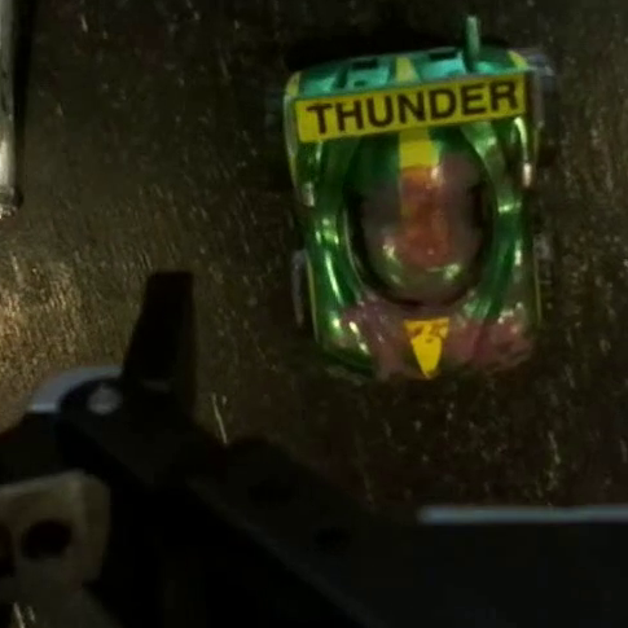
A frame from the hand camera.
Given a 0.02 m finger opening, is the green toy car located at (414, 127) narrow enough?
no

Give the horizontal direction the green toy car located at (414, 127) has to move in to be centred in the image.
left

